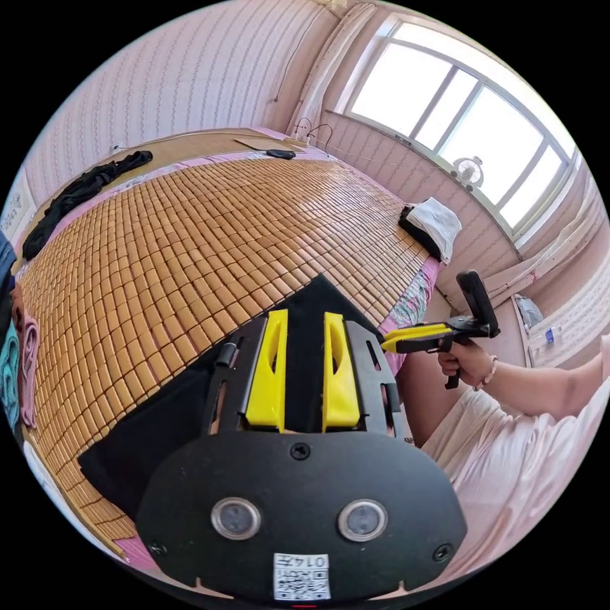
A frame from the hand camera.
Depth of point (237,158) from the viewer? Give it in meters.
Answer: 0.591 meters from the camera.
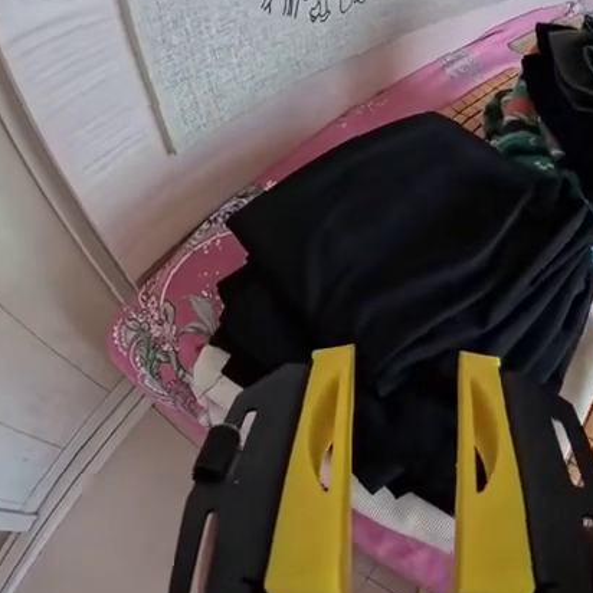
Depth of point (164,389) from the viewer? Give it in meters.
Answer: 0.491 meters from the camera.
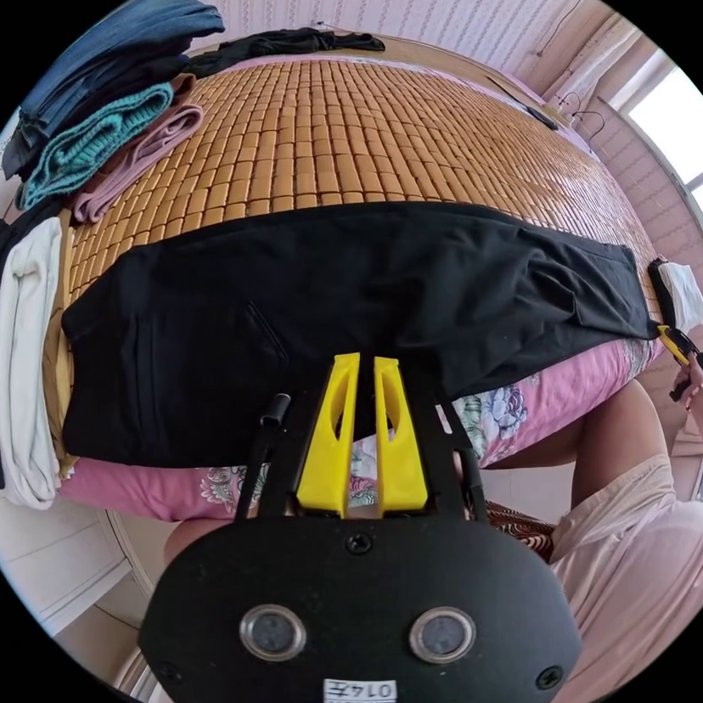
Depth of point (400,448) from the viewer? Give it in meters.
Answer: 0.074 meters from the camera.
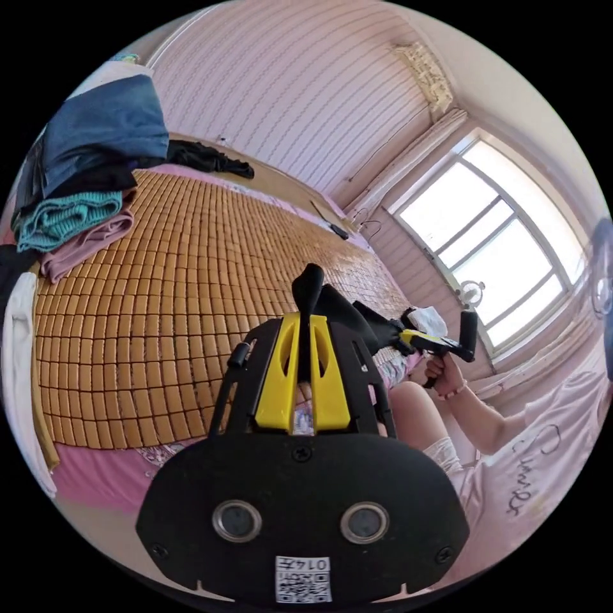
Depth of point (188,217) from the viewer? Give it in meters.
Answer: 0.411 meters from the camera.
